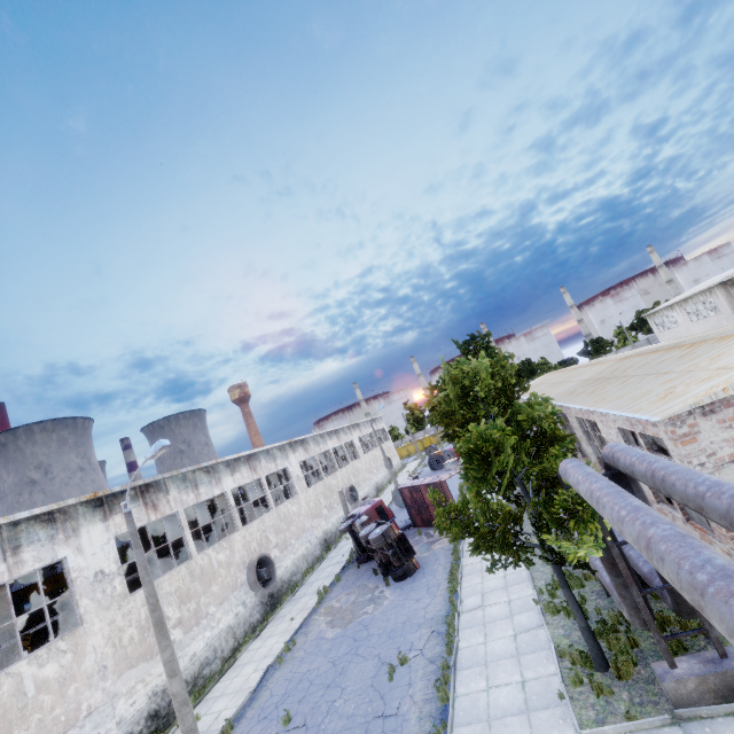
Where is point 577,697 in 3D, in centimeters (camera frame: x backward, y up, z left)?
(-893, -805, -512)

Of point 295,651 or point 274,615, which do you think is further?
point 274,615

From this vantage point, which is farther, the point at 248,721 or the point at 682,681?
the point at 248,721

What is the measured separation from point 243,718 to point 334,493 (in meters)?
23.8

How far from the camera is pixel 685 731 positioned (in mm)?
7293

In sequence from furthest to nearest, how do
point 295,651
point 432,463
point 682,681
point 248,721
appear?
point 432,463
point 295,651
point 248,721
point 682,681

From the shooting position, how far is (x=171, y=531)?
50.1m

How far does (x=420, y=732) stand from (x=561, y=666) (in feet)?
13.8

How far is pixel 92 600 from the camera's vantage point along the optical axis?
576 inches

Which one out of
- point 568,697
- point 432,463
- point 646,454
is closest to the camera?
point 646,454

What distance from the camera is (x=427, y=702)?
10.7m

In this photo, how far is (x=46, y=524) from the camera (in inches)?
564

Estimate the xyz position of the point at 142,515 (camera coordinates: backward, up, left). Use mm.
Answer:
(-18031, -7297, 11016)

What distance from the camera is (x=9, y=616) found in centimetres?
1920

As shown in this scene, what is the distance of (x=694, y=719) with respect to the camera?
7426mm

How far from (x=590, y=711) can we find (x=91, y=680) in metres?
16.5

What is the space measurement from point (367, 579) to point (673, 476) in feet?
65.5

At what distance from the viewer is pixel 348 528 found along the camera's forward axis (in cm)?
2497

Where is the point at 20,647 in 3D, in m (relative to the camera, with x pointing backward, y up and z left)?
(-12.34, -9.43, 11.67)

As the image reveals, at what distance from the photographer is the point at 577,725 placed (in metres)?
8.13

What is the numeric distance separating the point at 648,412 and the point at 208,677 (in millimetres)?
21881

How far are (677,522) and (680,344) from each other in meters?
10.3

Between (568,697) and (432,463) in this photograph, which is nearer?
(568,697)
